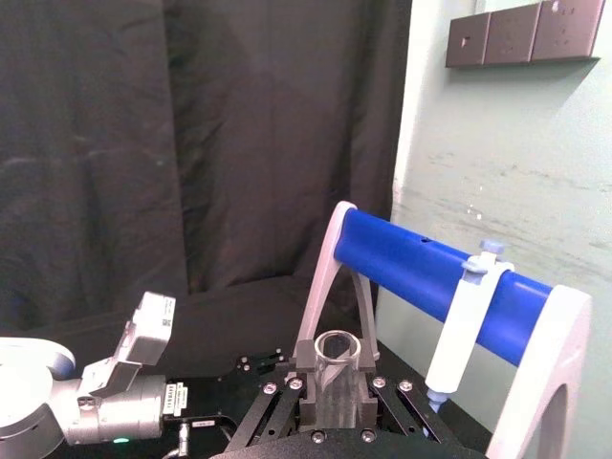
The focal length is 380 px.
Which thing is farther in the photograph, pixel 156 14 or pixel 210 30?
pixel 210 30

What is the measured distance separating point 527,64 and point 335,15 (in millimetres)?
360

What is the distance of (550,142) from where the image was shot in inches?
25.44

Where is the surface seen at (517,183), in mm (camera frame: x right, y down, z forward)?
(401, -89, 706)

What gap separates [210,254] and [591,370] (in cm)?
73.7

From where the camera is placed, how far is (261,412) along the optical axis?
0.407 feet

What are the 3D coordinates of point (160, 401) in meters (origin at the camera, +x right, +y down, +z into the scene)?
(-0.136, 0.160, 0.351)

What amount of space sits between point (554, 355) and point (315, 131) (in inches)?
24.59

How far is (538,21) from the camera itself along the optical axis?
0.603 meters

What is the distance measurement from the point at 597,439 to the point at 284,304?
609mm

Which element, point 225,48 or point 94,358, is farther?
point 225,48

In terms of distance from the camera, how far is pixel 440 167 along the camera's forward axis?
33.64 inches

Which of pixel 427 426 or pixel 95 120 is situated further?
pixel 95 120

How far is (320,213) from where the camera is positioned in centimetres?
86.6

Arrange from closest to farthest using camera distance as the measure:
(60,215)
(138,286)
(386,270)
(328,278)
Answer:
(386,270) → (328,278) → (60,215) → (138,286)

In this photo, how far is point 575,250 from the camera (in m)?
0.638

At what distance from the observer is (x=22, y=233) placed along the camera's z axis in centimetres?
62.2

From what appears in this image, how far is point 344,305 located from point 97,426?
2.342ft

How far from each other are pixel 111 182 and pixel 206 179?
0.168 m

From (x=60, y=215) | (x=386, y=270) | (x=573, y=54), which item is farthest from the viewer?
(x=60, y=215)

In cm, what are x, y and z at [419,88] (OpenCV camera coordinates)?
(26.4, -32.9, 86.7)

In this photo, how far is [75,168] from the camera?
2.067 feet

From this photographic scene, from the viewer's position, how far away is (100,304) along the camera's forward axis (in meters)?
0.724
